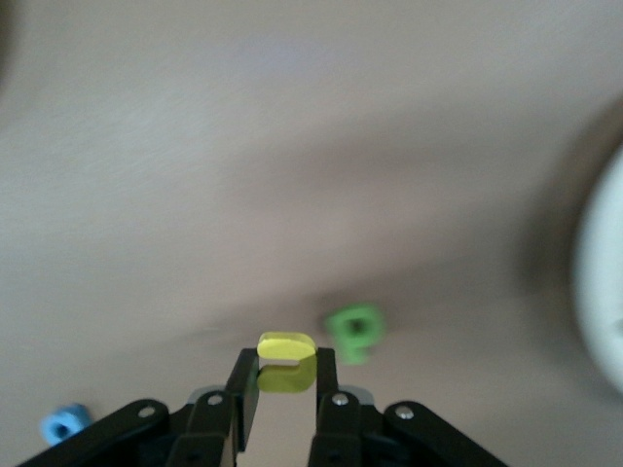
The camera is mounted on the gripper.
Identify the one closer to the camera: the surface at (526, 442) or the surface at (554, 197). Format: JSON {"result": "surface at (554, 197)"}
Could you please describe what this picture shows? The picture shows a black two-fingered gripper holding a yellow piece over a pale surface, with a green piece, a blue piece and part of a white rounded object also in view.
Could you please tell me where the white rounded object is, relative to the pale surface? The white rounded object is on the pale surface, at the right edge of the view.
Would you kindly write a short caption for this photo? A black robotic gripper holds a yellow piece above a pale surface, with green and blue pieces nearby.
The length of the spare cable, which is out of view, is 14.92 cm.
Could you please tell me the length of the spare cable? The spare cable is 14.92 cm long.
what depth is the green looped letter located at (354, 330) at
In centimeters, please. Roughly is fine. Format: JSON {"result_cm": 21}
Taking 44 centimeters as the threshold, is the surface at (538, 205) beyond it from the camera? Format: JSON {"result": false}
